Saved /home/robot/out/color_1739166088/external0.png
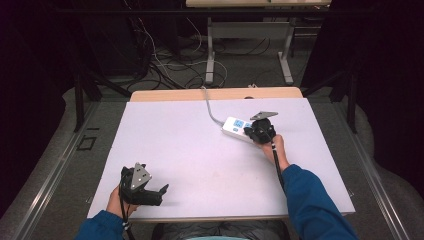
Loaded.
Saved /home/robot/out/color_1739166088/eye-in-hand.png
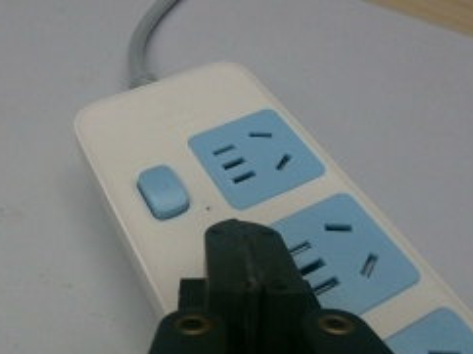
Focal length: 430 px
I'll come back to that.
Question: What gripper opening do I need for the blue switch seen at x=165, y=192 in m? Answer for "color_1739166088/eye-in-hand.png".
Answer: 0.012 m

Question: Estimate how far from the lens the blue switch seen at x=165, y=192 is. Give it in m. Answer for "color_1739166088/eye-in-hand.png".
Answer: 0.125 m

